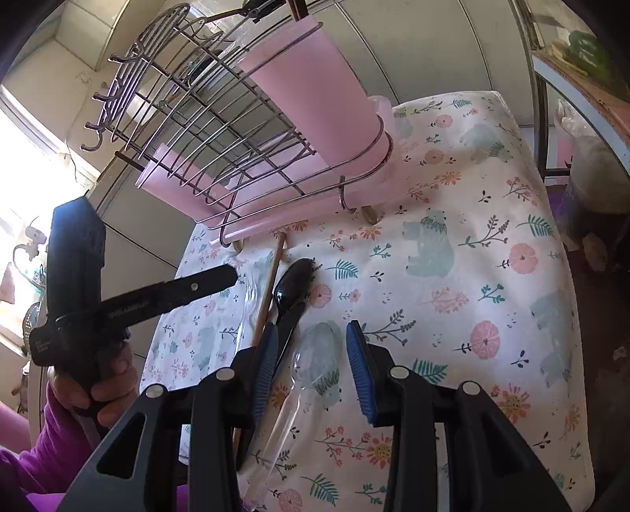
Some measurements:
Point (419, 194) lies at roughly 7.4 inches from the camera.
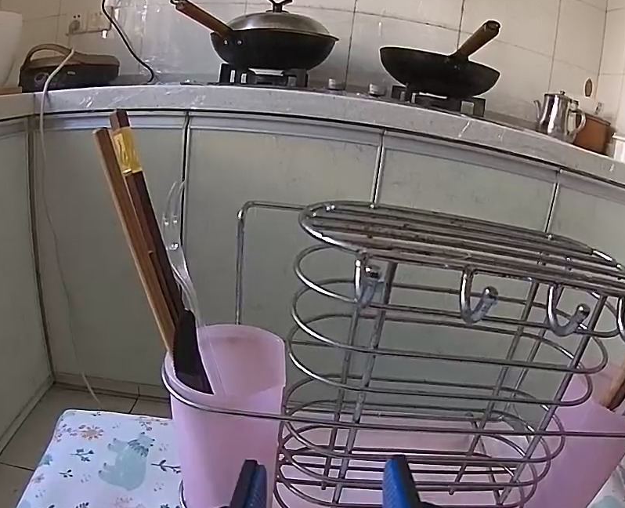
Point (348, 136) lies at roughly 37.3 inches from the camera.
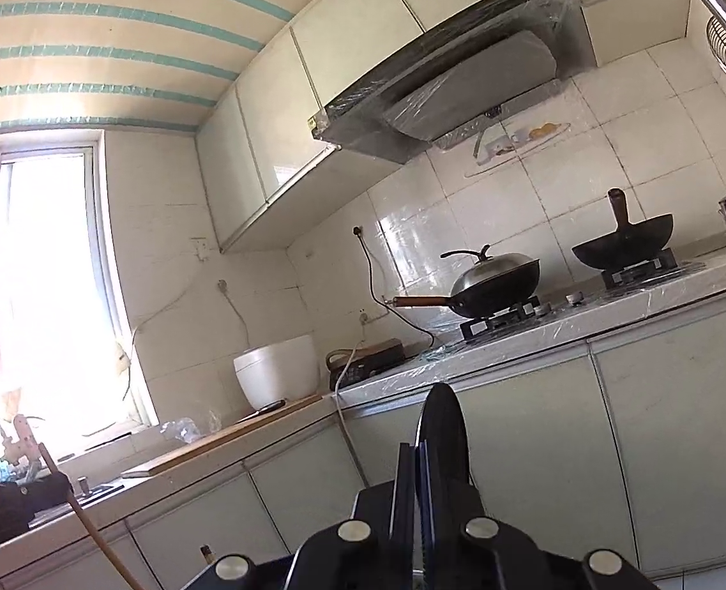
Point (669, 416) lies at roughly 23.9 inches from the camera.
